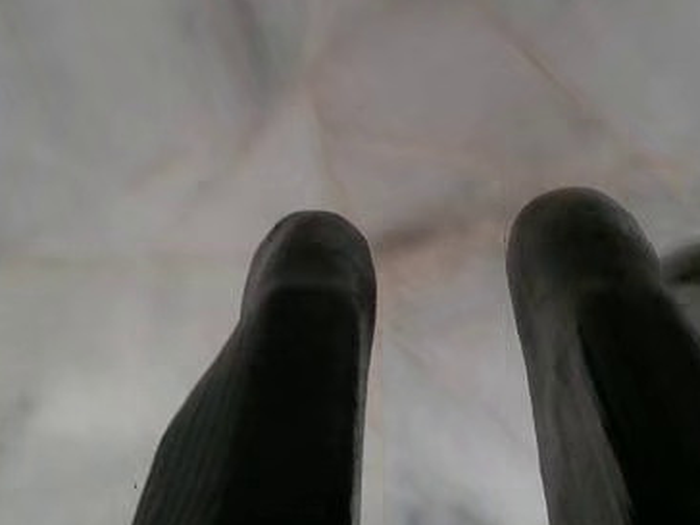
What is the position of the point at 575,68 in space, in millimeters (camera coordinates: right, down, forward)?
(179, -154, 610)

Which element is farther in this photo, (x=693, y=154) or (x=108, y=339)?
(x=108, y=339)

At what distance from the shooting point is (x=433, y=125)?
63.4cm

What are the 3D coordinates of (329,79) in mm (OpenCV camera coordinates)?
(-17, -150, 640)

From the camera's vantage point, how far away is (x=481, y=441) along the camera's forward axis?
0.661 m

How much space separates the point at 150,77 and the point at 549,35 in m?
0.330

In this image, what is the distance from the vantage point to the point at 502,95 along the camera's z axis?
62.2cm

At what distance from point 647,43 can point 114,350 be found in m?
0.509

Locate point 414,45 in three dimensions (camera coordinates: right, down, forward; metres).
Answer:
(0.052, -0.176, 0.628)

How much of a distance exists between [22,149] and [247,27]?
22.6 centimetres

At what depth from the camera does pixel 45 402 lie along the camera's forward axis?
2.341 ft

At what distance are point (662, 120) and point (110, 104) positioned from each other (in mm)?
454

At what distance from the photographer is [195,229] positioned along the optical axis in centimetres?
66.9

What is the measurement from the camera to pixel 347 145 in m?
0.645

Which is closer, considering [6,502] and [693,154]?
[693,154]

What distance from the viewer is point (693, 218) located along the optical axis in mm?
607

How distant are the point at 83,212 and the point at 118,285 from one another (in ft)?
0.227

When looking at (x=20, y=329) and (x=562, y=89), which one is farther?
(x=20, y=329)

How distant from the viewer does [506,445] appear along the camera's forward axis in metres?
0.657

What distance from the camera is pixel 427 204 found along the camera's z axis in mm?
644

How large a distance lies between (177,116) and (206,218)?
0.291 ft
